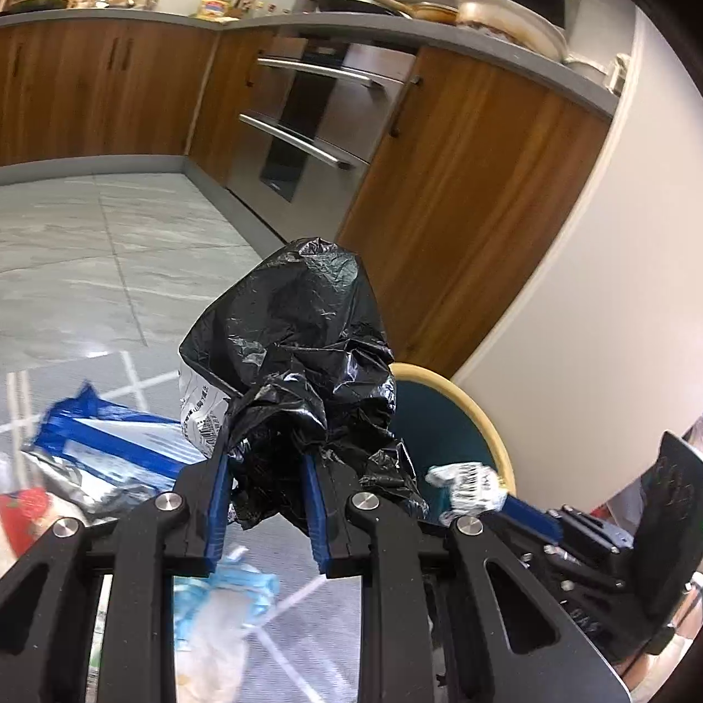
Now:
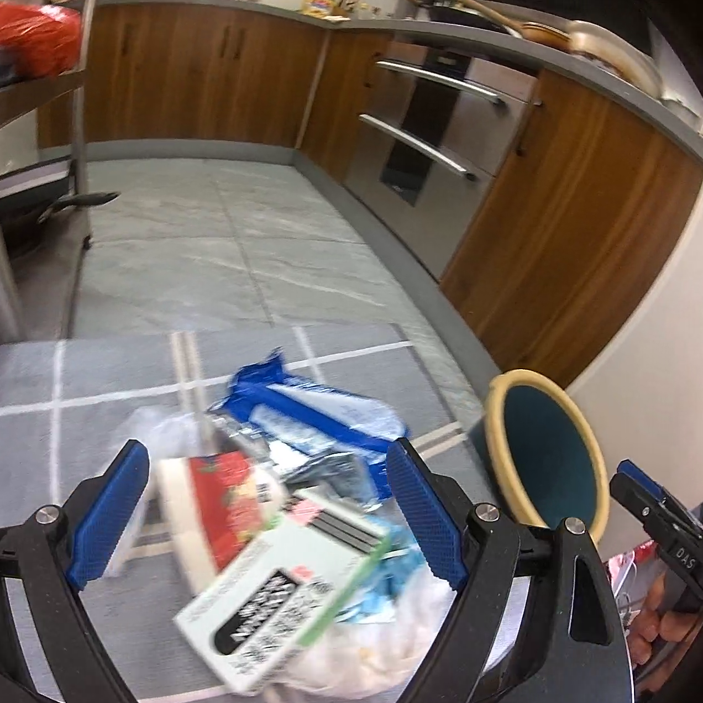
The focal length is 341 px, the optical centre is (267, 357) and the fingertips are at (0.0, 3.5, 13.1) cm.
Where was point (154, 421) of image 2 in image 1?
out of view
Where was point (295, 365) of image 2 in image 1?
[120, 392]
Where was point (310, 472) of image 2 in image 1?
[115, 502]
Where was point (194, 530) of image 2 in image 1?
[4, 561]
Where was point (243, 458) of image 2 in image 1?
[43, 492]
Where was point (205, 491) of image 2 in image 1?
[12, 525]
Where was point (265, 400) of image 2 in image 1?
[75, 433]
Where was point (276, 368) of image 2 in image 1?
[86, 401]
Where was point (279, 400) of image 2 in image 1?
[87, 433]
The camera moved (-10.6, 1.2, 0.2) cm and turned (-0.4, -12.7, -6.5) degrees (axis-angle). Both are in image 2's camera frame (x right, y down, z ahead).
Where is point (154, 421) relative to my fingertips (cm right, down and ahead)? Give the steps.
Match in image 1: out of view, so can't triangulate
Estimated depth ≈ 21.2 cm
Right of the camera ≈ -7.4 cm
Down from the camera ≈ 4.2 cm
From the fingertips = (right, down, depth) − fingertips = (-7.4, 4.2, 21.2) − (0.0, 3.5, 13.1) = (-7.4, 0.7, 8.1) cm
Between the fingers? no
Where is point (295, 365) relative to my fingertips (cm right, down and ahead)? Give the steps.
Match in image 1: (120, 392)
Lens distortion: too large to triangulate
Estimated depth ≈ 33.5 cm
Right of the camera = (x − centre x) × depth / focal length = (295 − 267) × 33.5 / 341 = 2.8 cm
Down from the camera = (y − centre y) × depth / focal length = (365 − 357) × 33.5 / 341 = 0.8 cm
From the fingertips = (right, down, depth) − fingertips = (2.8, 0.8, 33.5) − (0.0, 3.5, 13.1) = (2.8, -2.7, 20.4) cm
Between the fingers? no
